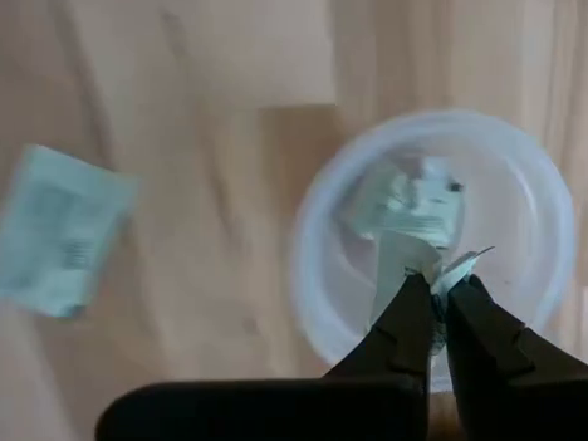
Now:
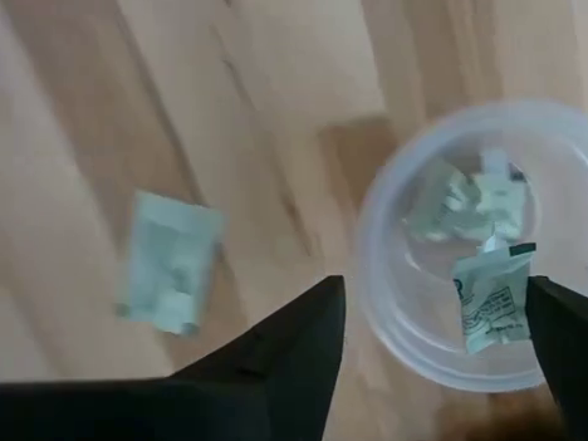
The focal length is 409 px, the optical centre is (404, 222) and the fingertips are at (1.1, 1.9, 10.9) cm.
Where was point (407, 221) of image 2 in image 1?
[345, 217]
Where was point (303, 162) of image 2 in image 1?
[240, 143]
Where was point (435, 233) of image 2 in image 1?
[370, 232]
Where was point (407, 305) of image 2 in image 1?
[337, 305]
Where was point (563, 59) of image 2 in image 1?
[508, 79]
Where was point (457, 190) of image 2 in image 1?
[399, 191]
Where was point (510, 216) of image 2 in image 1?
[443, 225]
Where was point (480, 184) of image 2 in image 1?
[419, 189]
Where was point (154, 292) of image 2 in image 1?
[35, 266]
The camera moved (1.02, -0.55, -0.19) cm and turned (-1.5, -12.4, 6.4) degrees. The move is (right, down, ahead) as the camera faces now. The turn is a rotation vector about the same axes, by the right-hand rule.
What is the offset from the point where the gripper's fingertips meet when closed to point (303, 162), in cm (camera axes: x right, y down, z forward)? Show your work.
Match in image 1: (240, 143)
Lens distortion: small
Without the rotation = (240, 143) rotated by (1.5, 12.4, -6.4) degrees = (328, 150)
Disparity in x = 328 - 303 = 25 px
Pixels from centre = 328 - 404 = -76 px
Depth = (focal length * move right - pixels from centre * move ahead) / disparity = (409 * 1.02 - (-76) * (-0.19)) / 25 = (417.18 - 14.44) / 25 = 402.74 / 25 = 16.1 cm
Right of the camera = (x - centre x) * depth / focal length = (303 - 404) * 16.1 / 409 = -4.0 cm
Down from the camera = (y - centre y) * depth / focal length = (162 - 222) * 16.1 / 409 = -2.4 cm
From the fingertips = (right, down, depth) - fingertips = (-4.0, -2.4, 16.1) - (1.1, 1.9, 10.9) = (-5.1, -4.3, 5.2) cm
Between the fingers? no
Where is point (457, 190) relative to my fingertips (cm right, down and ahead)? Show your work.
Match in image 1: (399, 191)
Lens distortion: small
Without the rotation = (399, 191) rotated by (1.5, 12.4, -6.4) degrees = (484, 175)
Disparity in x = 484 - 457 = 27 px
Pixels from centre = 484 - 404 = 80 px
Depth = (focal length * move right - pixels from centre * move ahead) / disparity = (409 * 1.02 - 80 * (-0.19)) / 27 = (417.18 - (-15.2)) / 27 = 432.38 / 27 = 16.0 cm
Right of the camera = (x - centre x) * depth / focal length = (457 - 404) * 16.0 / 409 = 2.1 cm
Down from the camera = (y - centre y) * depth / focal length = (190 - 222) * 16.0 / 409 = -1.3 cm
From the fingertips = (right, down, depth) - fingertips = (2.1, -1.3, 16.0) - (1.1, 1.9, 10.9) = (1.0, -3.2, 5.1) cm
Between the fingers? no
